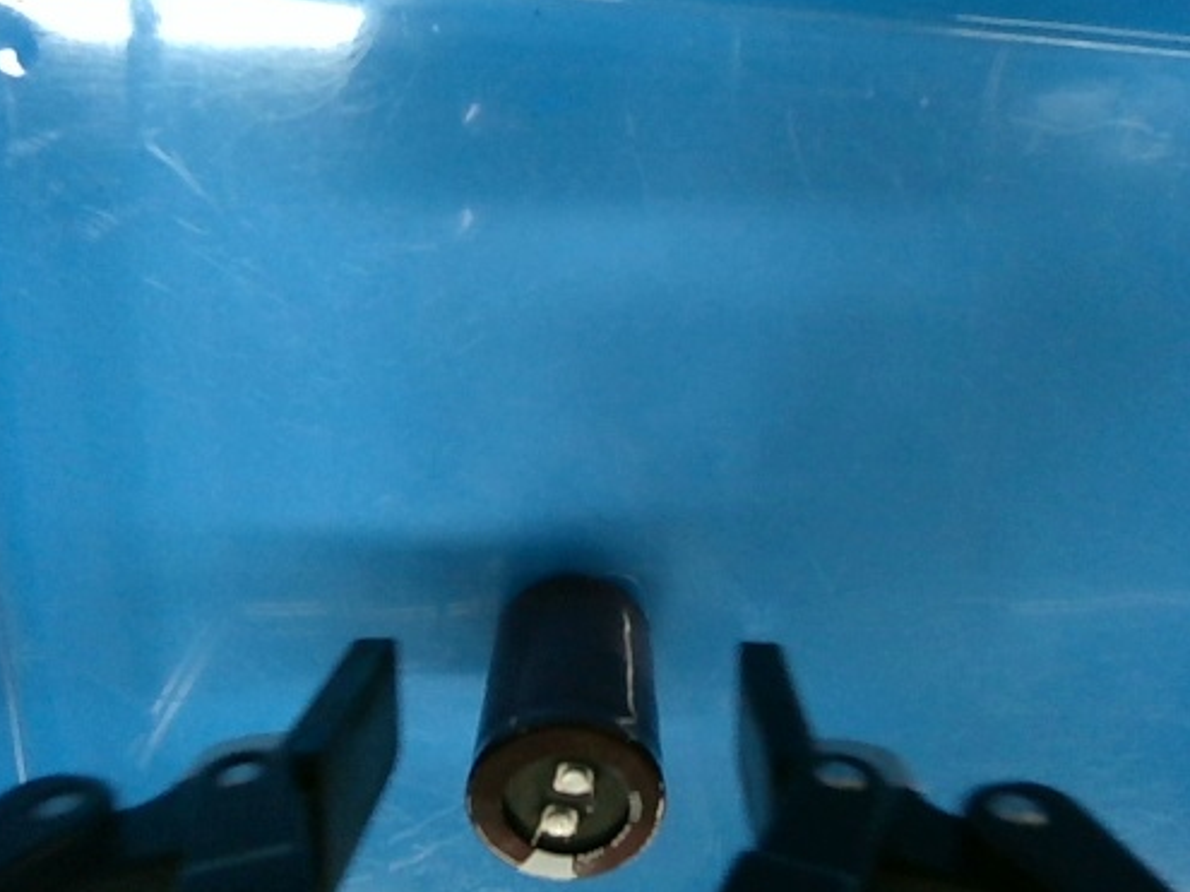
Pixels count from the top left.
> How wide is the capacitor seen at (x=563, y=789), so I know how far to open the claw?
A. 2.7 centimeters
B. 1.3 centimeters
A
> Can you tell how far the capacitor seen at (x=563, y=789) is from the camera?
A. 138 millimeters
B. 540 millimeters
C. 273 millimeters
A
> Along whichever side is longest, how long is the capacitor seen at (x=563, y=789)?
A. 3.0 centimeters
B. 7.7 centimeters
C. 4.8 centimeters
C
